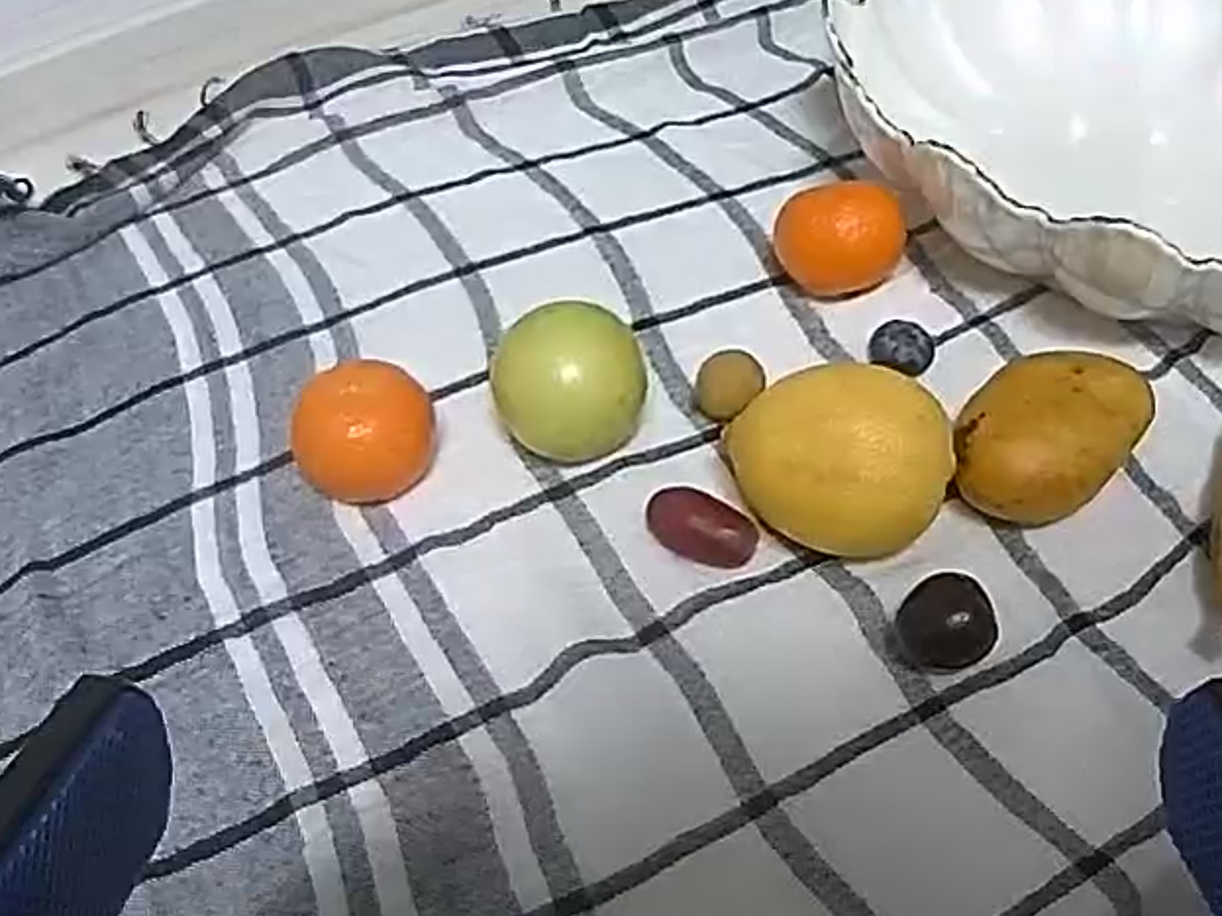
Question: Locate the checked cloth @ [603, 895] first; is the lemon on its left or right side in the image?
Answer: Right.

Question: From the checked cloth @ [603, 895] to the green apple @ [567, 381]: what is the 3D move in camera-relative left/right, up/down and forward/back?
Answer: Left by 0.5 inches / up by 4.8 inches / forward by 3.5 inches.

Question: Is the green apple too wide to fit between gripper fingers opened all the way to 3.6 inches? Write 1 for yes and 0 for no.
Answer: 0

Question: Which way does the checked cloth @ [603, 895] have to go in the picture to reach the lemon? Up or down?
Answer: Up.

